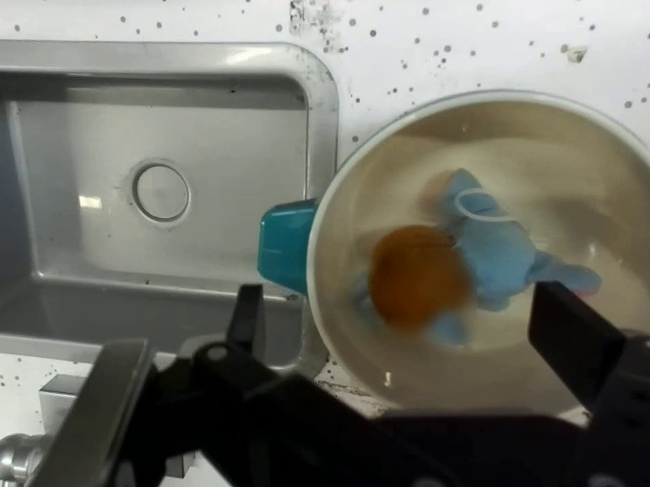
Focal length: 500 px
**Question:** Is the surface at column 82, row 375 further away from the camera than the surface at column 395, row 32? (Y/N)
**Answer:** Y.

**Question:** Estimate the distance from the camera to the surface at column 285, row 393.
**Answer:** About 0.094 metres.

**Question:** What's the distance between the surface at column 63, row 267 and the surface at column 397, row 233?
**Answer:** About 0.275 metres.

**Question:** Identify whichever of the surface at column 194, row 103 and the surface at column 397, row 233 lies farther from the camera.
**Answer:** The surface at column 194, row 103.

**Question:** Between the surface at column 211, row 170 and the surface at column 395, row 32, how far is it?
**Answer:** About 0.155 metres.

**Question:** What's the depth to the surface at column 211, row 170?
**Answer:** About 0.327 metres.

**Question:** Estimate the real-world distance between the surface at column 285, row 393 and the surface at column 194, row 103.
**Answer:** About 0.263 metres.

